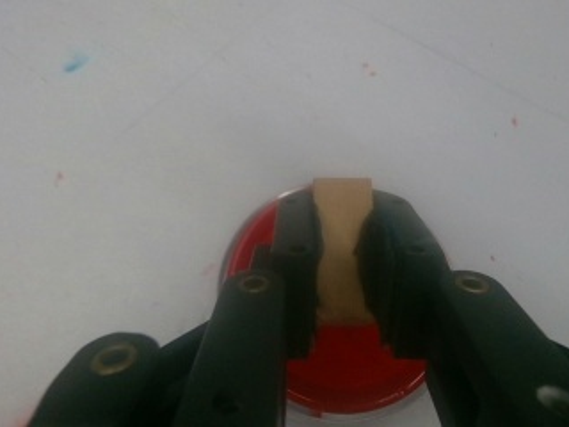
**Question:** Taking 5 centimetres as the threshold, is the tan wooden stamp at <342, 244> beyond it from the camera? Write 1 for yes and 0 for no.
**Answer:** 1

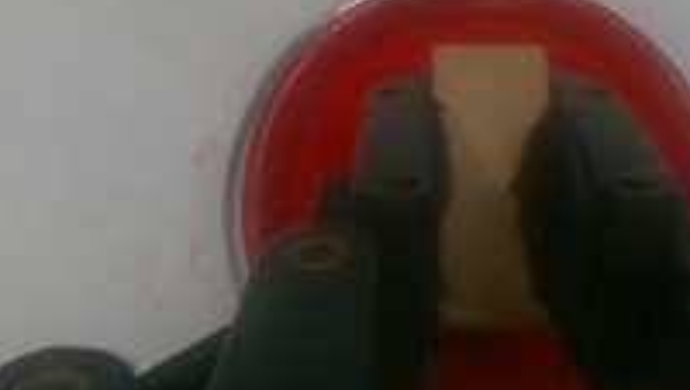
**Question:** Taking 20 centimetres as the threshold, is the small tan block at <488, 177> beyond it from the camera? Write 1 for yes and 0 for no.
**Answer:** 0

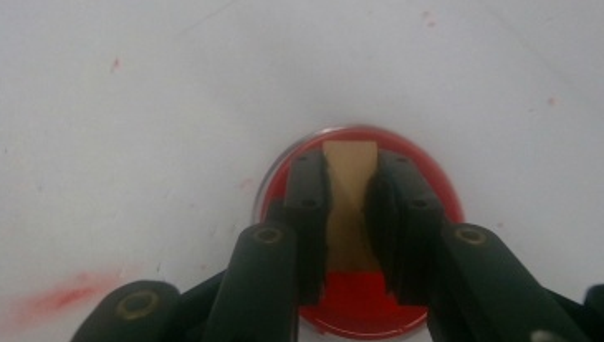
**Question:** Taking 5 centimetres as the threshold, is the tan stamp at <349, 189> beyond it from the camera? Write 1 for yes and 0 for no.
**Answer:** 1

